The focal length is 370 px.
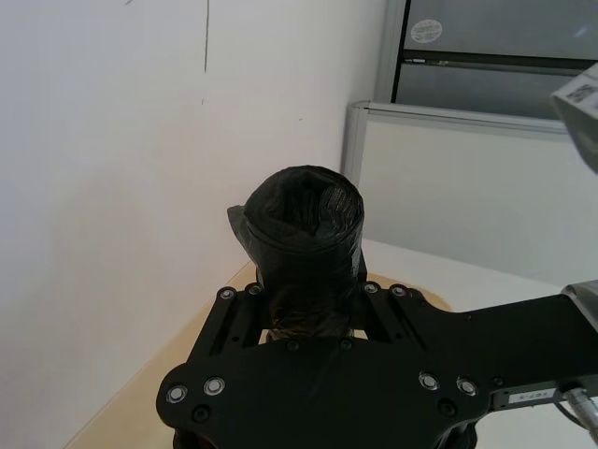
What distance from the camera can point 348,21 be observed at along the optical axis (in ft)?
1.896

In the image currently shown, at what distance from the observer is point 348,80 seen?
65.3cm

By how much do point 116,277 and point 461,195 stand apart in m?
0.620

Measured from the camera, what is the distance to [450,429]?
0.095 metres

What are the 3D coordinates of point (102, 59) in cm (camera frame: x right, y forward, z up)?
(-11.2, 20.8, 9.5)

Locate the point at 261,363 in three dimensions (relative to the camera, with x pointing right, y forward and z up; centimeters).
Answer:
(-1.2, 11.5, -4.3)

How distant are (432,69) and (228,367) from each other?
3.752 feet

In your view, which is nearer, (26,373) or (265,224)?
(265,224)

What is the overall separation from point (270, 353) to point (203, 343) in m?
0.030

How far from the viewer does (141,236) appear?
28.2 cm

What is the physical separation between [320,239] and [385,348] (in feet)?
0.135

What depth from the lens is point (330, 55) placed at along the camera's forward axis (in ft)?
1.781

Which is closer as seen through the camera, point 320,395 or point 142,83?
point 320,395

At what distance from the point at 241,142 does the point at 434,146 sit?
1.440ft

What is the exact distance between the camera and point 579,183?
2.042 ft

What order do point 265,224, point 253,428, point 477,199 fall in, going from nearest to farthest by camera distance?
point 253,428 < point 265,224 < point 477,199

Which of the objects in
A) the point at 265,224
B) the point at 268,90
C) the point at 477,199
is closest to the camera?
the point at 265,224

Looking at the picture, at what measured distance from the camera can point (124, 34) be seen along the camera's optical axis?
0.216m

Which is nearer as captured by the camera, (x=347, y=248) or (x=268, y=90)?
(x=347, y=248)

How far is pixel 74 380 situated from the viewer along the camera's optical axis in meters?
0.256

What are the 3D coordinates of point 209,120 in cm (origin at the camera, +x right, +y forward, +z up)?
(-7.6, 31.8, 9.2)

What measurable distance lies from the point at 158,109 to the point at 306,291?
0.193 meters

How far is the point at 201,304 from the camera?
1.305 ft
